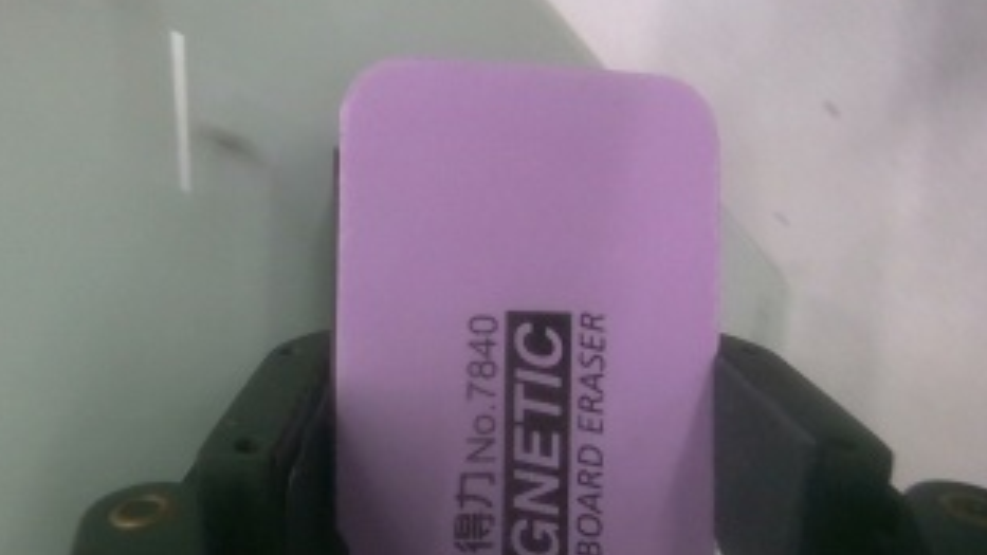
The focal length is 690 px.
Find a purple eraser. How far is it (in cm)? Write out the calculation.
Position in the image: (528, 299)
Opposite edges: (336, 389), (708, 392)
Apparent size = sqrt((708 - 336)**2 + (392 - 389)**2) = 372 px
Actual size ~ 4.5 cm
Distance from the camera = focal length * actual size / apparent size = 690 * 4.5 / 372 = 8.3 cm
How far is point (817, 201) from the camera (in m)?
0.233
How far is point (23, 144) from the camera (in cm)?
9.5
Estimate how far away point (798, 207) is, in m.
0.235
